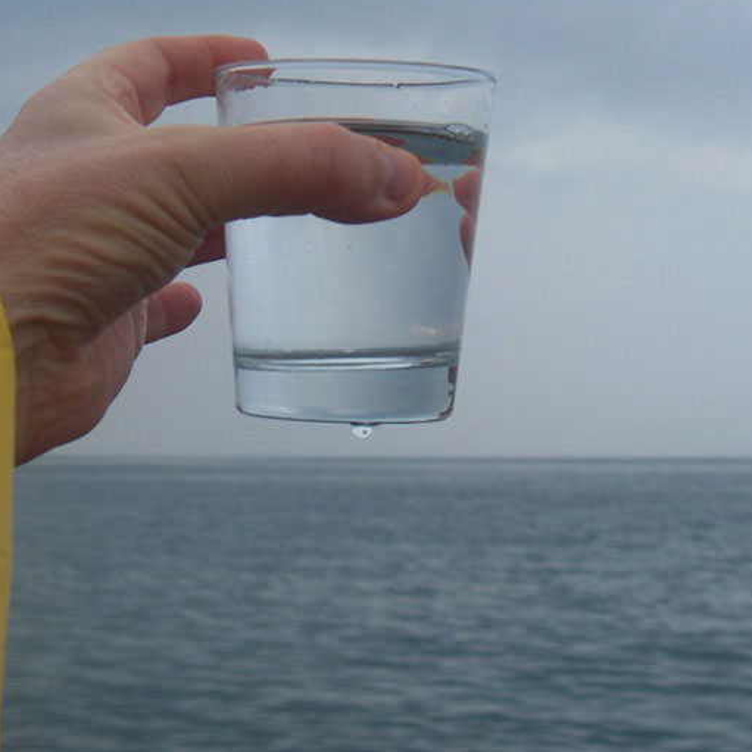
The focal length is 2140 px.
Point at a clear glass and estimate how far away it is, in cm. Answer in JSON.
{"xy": [367, 274], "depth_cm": 55.4}
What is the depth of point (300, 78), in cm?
56.1
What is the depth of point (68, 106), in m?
0.56
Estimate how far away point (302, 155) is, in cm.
53.4
